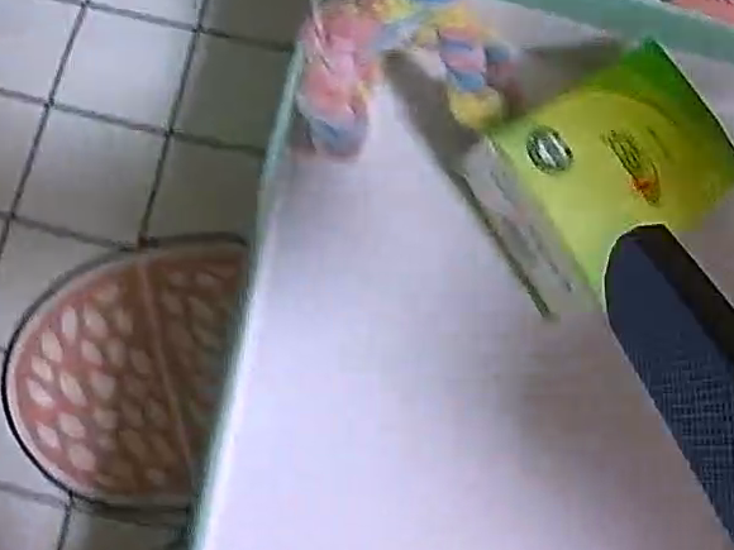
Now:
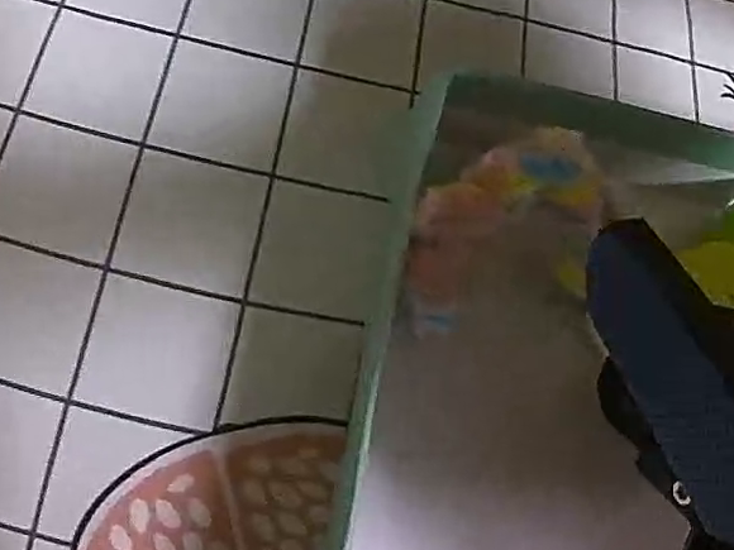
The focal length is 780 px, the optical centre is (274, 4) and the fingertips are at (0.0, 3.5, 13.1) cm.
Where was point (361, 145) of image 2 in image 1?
[276, 6]
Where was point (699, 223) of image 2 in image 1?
[578, 74]
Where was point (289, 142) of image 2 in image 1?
[213, 2]
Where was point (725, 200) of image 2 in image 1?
[609, 57]
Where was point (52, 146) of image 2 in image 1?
[7, 6]
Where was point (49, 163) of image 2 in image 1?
[4, 20]
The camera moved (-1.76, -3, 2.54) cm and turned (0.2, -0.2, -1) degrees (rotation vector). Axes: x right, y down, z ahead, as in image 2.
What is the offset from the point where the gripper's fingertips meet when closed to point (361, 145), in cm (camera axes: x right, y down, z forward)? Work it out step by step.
Same point in image 1: (276, 6)
Lens distortion: small
With the camera's turn undone = (276, 6) rotated by (-0.2, 0.2, 1) degrees = (279, 9)
Parallax in y = 9 − 145 = -136 px
Pixels from centre = 9 − 4 = 5 px
Depth = (focal length × move down − pixels from centre × move ahead) ÷ parallax = (780 × (-3) − 5 × 2.54) ÷ (-136) = (-2340 − 12.7) ÷ (-136) = -2352.7 ÷ (-136) = 17.3 cm
Right of the camera = (x − centre x) × depth ÷ focal length = (361 − 274) × 17.3 ÷ 780 = 1.9 cm
Down from the camera = (y − centre y) × depth ÷ focal length = (145 − 4) × 17.3 ÷ 780 = 3.1 cm
From the fingertips = (right, down, depth) − fingertips = (1.9, 3.1, 17.3) − (0.0, 3.5, 13.1) = (1.9, -0.4, 4.2) cm
Between the fingers? no
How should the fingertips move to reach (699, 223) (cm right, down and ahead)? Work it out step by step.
Same point in image 1: (578, 74)
Lens distortion: too large to triangulate
Estimated depth ≈ 15.6 cm
Right of the camera ≈ 9.8 cm
Down from the camera ≈ 5.1 cm
From the fingertips = (right, down, depth) − fingertips = (9.8, 5.1, 15.6) − (0.0, 3.5, 13.1) = (9.8, 1.6, 2.5) cm
Between the fingers? no
